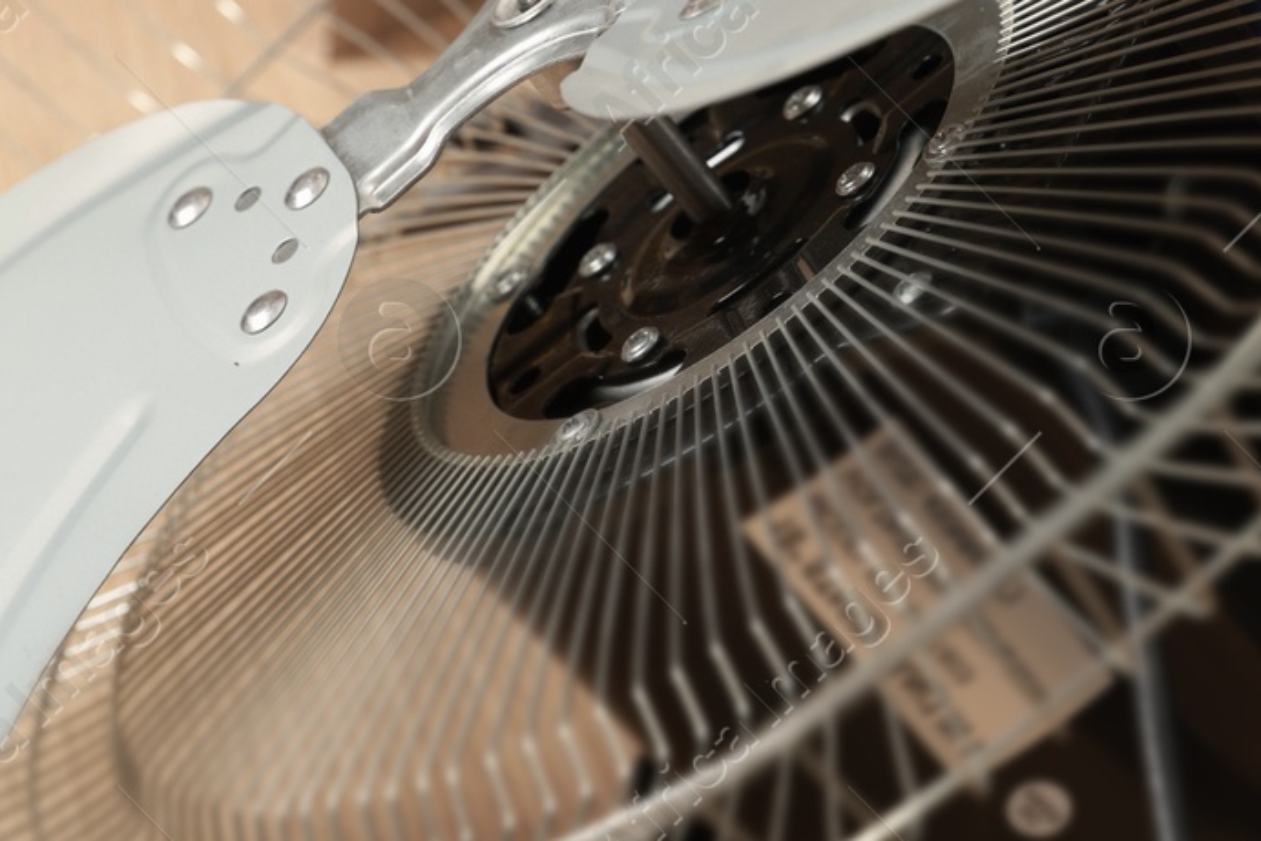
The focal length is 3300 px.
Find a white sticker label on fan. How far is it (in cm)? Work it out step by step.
Location: (904, 573)
Opposite edges: (809, 480), (1055, 728)
Span in the image = √((1055 − 809)² + (728 − 480)²) = 349 px
Physical span ≈ 5.9 cm
Distance = focal length × physical span / span in the image = 3300 × 5.9 / 349 = 55.8 cm
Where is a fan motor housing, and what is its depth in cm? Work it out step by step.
Location: (705, 267)
Opposite edges: (495, 389), (955, 57)
Span in the image = √((955 − 495)² + (389 − 57)²) = 567 px
Physical span ≈ 10.0 cm
Distance = focal length × physical span / span in the image = 3300 × 10.0 / 567 = 58.2 cm
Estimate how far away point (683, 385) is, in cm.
55.5
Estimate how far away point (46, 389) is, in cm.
54.6
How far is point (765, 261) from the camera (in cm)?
57.2
